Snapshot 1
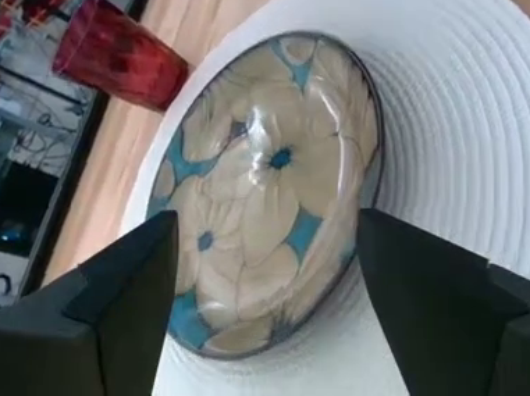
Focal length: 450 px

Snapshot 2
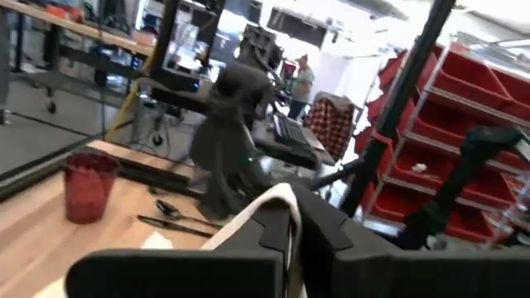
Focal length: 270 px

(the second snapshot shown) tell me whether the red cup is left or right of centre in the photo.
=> left
